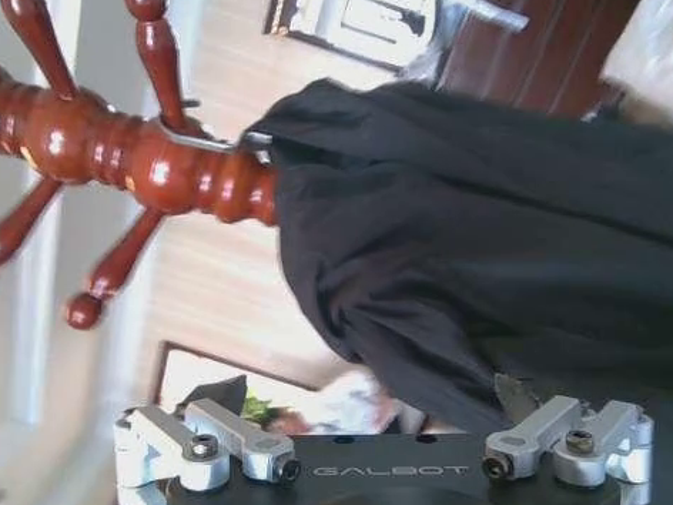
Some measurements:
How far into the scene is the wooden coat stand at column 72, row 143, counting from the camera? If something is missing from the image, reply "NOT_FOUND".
0.46m.
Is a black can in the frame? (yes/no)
No.
